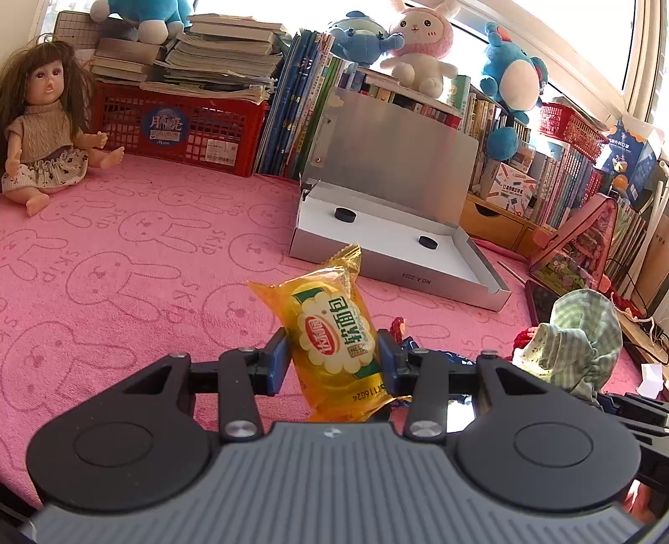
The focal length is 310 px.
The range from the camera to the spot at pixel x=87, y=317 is 18.1 cm.
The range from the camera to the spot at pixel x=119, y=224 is 29.5 cm.
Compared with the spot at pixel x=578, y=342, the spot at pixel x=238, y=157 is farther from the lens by 37.4 cm.
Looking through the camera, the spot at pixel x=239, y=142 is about 51.9 cm away.
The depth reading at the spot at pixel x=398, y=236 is 50.4 cm.
